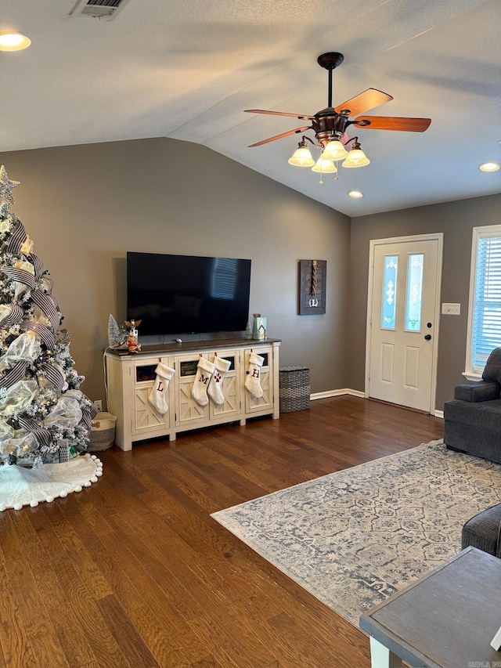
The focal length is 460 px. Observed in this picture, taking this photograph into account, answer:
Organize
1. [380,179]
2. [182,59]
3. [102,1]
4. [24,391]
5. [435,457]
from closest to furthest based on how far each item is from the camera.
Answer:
[102,1] < [182,59] < [24,391] < [435,457] < [380,179]

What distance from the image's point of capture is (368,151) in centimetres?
424

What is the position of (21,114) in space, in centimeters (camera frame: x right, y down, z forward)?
(-147, -141, 296)

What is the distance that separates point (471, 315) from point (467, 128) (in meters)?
2.11

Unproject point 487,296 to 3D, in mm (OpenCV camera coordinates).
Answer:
(2493, -396, 4852)

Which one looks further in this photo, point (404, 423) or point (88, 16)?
point (404, 423)

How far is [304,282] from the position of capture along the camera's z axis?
5828 mm

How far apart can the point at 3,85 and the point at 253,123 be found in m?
2.18

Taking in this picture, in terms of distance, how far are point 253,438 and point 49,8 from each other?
3657 millimetres

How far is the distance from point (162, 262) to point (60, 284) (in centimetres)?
95

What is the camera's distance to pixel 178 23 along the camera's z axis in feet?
7.03

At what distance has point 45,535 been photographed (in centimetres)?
273

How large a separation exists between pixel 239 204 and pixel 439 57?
2.74 m

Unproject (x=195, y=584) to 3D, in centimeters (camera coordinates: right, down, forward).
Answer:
(-27, 125, 229)

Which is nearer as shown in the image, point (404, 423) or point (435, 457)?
point (435, 457)

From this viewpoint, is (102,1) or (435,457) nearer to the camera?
(102,1)

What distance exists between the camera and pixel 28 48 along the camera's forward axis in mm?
2100

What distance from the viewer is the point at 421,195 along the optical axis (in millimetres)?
5086

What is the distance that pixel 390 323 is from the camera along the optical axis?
584 centimetres

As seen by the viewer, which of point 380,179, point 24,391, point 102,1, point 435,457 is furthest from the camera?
point 380,179

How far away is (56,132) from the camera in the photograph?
140 inches

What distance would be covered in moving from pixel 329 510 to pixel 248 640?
4.07 feet

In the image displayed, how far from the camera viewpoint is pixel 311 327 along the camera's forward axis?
236 inches
